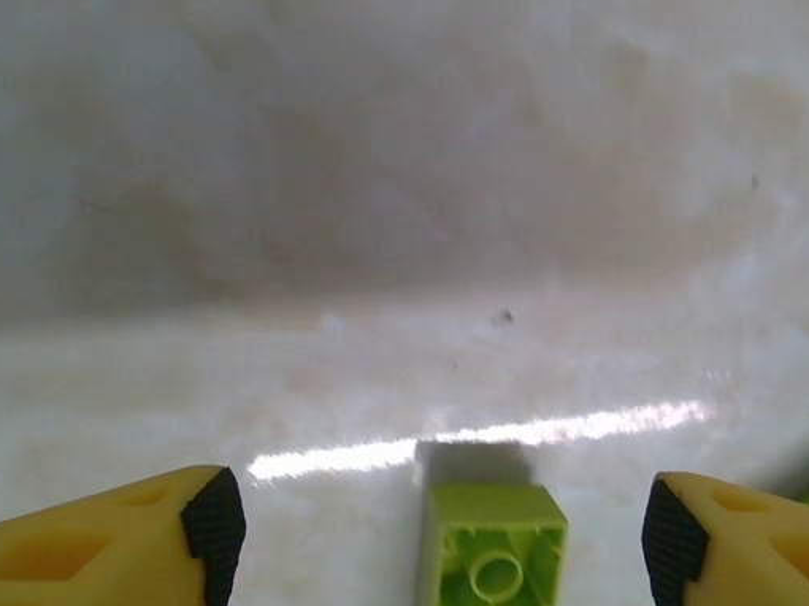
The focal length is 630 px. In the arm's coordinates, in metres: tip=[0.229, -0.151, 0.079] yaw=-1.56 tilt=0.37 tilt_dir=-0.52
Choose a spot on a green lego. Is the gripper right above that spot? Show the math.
Green lego: pixel (490, 536)
Spot straight below the gripper: (390, 368)
Gap right in the image ≈ 0.024 m
Gap up in the image ≈ -0.041 m
Image right, in the arm's axes = (cos(yaw), sin(yaw)) = (cos(-1.56), sin(-1.56)) = (0.011, -1.000)
Image up, in the arm's axes = (-sin(yaw), cos(yaw)) = (1.000, 0.011)
Move = gap right × image right + gap up × image up = 0.024 × (0.011, -1.000) + (-0.041) × (1.000, 0.011) = (-0.041, -0.024) m
Target = tip + move = (0.229, -0.151) + (-0.041, -0.024) = (0.188, -0.175) m
Distance to move = √((-0.041)² + (-0.024)²) = 0.048 m
Lined up (within 0.02 m)? 0.048 ≥ 0.02, so no
